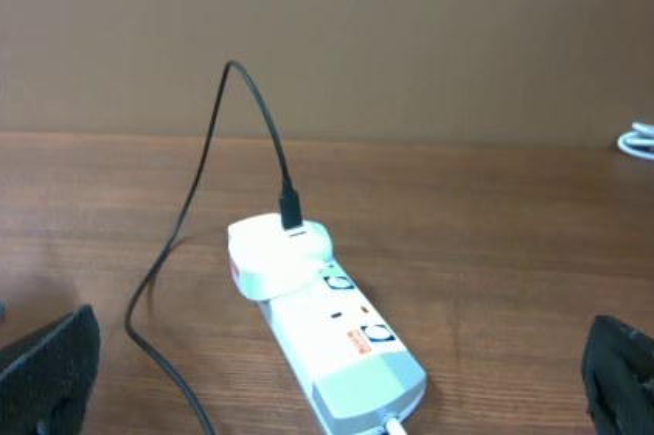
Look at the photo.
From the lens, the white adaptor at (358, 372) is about 0.285 m away.
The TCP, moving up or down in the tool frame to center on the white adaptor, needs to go 0.160 m down.
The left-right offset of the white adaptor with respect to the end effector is 0.009 m right.
